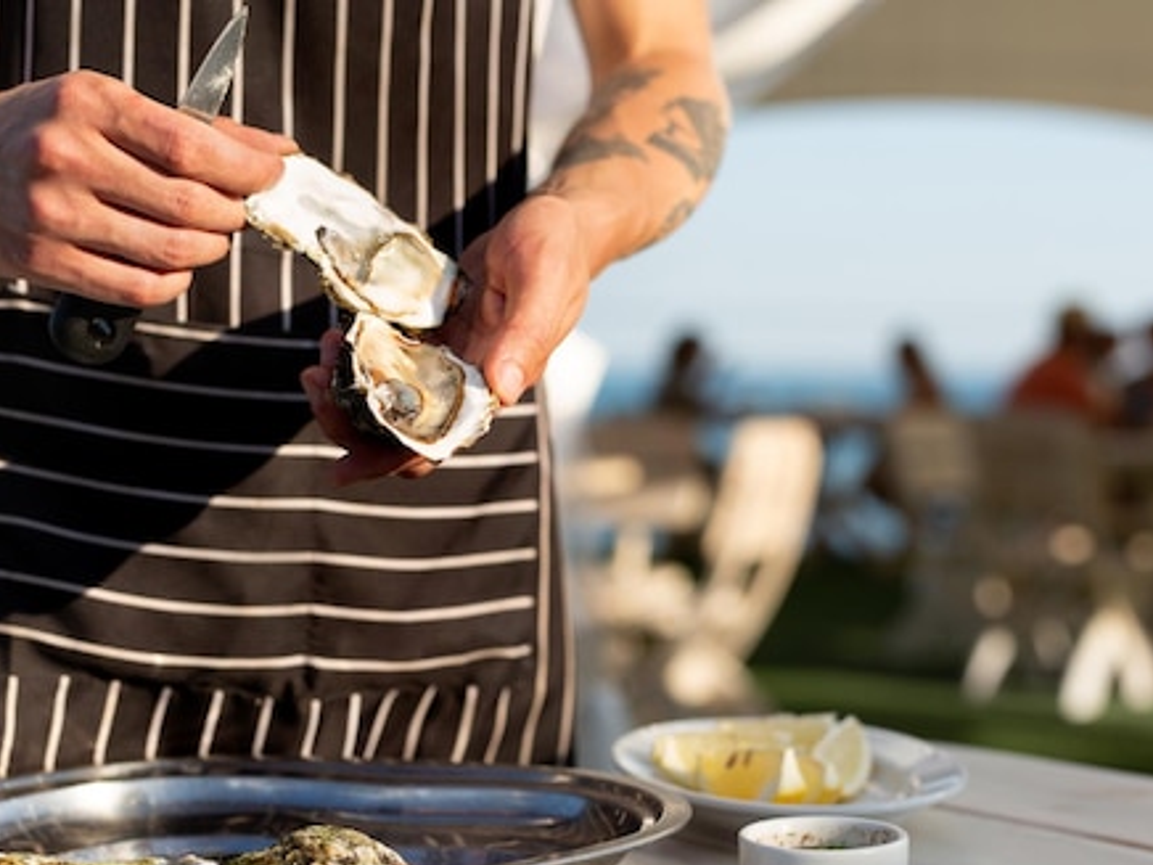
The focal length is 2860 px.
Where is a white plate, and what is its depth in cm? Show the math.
Position in the image: (879, 797)
Endpoints: (617, 765), (966, 781)
Size in pixels = √((966 − 617)² + (781 − 765)²) = 349 px
Actual size ≈ 16.7 cm
Depth = focal length × actual size ÷ size in pixels = 2860 × 16.7 ÷ 349 = 136.9 cm
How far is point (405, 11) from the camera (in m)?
1.43
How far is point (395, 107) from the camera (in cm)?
143.3
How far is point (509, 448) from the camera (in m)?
1.46
